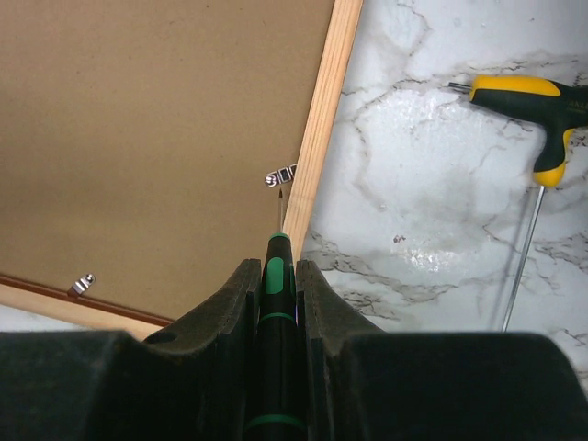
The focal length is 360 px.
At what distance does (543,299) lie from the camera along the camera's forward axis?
218mm

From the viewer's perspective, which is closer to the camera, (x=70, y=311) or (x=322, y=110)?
(x=322, y=110)

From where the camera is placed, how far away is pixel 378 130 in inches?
8.23

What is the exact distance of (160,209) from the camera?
0.219m

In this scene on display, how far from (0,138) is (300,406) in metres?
0.248

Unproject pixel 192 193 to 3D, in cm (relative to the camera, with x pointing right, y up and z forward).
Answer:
(-6.2, 1.7, 21.5)

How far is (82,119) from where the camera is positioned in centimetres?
21.4

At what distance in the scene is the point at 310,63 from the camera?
0.645ft

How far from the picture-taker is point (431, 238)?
21.8cm

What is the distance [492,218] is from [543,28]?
106 millimetres

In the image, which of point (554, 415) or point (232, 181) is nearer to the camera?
point (554, 415)

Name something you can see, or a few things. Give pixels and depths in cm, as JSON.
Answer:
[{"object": "slim green-and-black screwdriver", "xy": [276, 277], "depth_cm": 13.1}, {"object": "yellow-and-black-handled driver", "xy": [528, 92], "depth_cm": 18.5}]

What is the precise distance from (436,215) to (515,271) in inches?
2.36

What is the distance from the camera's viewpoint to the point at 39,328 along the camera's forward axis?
254 mm

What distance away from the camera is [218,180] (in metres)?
0.213

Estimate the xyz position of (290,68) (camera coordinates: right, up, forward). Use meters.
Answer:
(-0.003, 0.085, 0.198)

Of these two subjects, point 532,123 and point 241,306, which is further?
point 532,123

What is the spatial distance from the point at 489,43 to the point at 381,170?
8.9 cm
